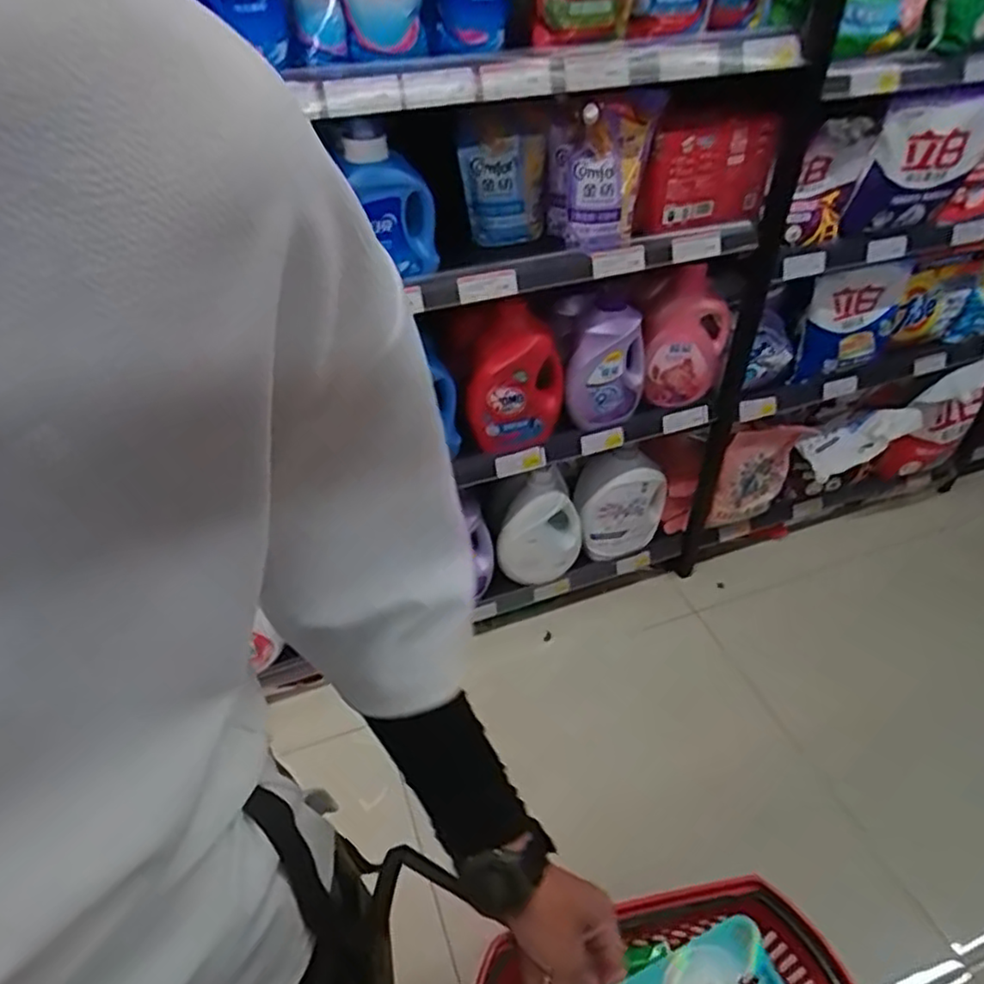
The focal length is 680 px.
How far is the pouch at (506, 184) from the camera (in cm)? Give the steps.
Endpoints: (501, 137), (501, 248)
Real span: about 17.8 cm
Span in the image = 248 - 137 = 111 px
Distance from the camera = focal length * real span / span in the image = 680 * 17.8 / 111 = 109.0 cm
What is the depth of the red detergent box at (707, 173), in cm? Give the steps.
Endpoints: (643, 173), (769, 173)
Real span: about 20.5 cm
Span in the image = 769 - 643 = 126 px
Distance from the camera = focal length * real span / span in the image = 680 * 20.5 / 126 = 110.6 cm
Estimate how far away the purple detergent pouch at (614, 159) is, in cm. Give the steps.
Endpoints: (614, 94), (572, 246)
Real span: about 24.4 cm
Span in the image = sqrt((614 - 572)^2 + (246 - 94)^2) = 158 px
Distance from the camera = focal length * real span / span in the image = 680 * 24.4 / 158 = 105.0 cm
